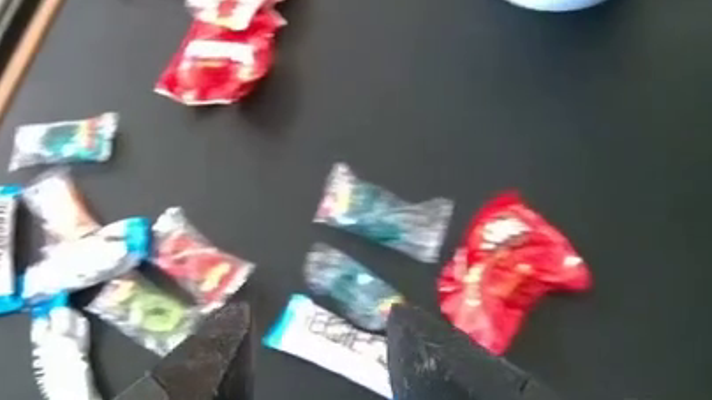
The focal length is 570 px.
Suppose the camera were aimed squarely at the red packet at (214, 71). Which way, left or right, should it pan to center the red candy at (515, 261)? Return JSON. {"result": "right"}
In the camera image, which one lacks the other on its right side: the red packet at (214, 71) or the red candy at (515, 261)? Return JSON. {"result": "the red candy"}
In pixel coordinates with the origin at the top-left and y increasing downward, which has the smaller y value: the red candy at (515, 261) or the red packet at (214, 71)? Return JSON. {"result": "the red packet"}
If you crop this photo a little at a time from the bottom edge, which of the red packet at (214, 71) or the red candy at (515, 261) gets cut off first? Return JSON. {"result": "the red candy"}
